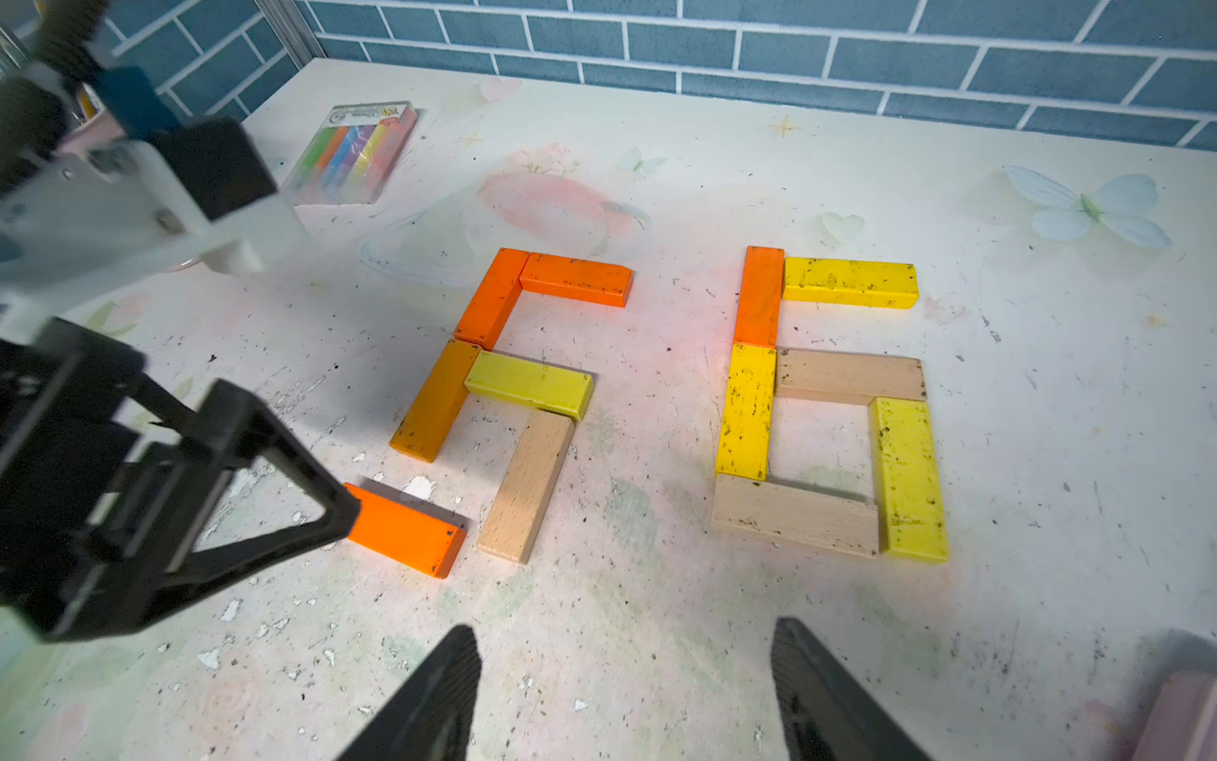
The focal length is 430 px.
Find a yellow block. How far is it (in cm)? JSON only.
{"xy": [902, 437], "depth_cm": 25.9}
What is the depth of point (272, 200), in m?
0.14
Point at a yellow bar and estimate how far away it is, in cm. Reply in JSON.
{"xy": [754, 360], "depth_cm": 29.4}
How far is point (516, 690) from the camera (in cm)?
23.3
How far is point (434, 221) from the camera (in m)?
0.43
